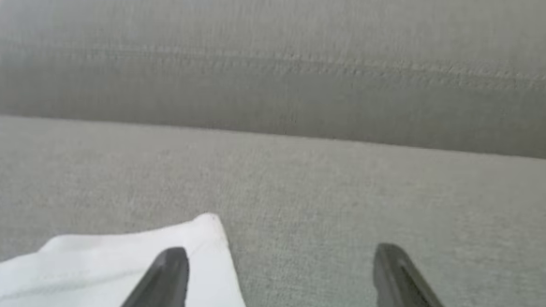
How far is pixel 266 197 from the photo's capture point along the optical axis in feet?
0.706

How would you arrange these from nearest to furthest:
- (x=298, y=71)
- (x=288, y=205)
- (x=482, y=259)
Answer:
(x=482, y=259) < (x=288, y=205) < (x=298, y=71)

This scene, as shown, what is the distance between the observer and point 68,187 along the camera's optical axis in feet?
0.730

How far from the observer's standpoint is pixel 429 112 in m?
0.349

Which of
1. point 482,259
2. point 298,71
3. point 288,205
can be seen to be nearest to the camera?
point 482,259

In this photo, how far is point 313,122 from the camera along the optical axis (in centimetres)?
36.3

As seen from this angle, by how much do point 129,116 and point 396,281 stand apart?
334 millimetres

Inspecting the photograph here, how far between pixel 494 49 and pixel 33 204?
321 millimetres

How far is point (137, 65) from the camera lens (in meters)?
0.379

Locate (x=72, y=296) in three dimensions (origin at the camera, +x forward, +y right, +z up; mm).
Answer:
(171, -77, -55)

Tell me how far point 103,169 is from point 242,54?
16.8 cm

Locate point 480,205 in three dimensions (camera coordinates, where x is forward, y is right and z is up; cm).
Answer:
(21.2, 9.6, -2.4)

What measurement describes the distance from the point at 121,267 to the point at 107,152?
0.086 meters

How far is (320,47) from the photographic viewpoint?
1.183ft

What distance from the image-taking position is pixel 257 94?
36.6 cm

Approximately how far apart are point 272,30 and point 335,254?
23.1 centimetres

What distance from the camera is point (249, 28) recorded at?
37.6 cm

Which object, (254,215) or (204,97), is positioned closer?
(254,215)

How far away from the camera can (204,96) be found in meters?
0.374

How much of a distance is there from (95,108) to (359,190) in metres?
0.259

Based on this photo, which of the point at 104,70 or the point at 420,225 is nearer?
the point at 420,225

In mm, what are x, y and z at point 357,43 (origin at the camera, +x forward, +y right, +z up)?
(359, 63, 80)
